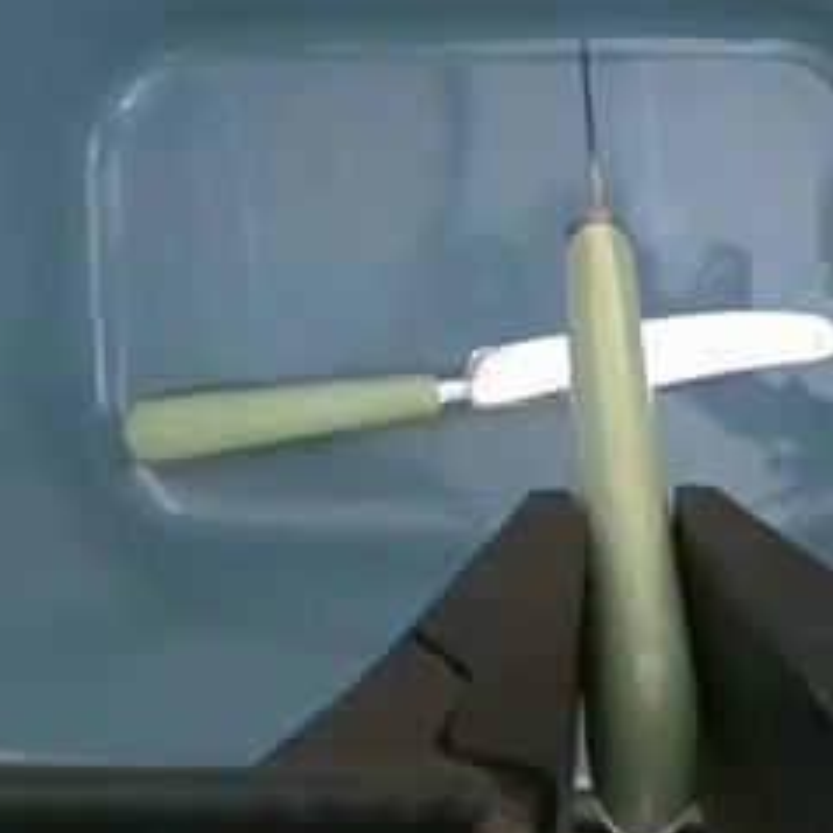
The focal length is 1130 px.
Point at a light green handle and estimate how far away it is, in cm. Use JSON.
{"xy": [187, 425], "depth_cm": 32.6}
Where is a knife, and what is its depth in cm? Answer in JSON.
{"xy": [722, 344], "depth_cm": 31.8}
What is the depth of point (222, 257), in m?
0.33
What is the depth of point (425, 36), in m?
0.32
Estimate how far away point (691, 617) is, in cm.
9.1
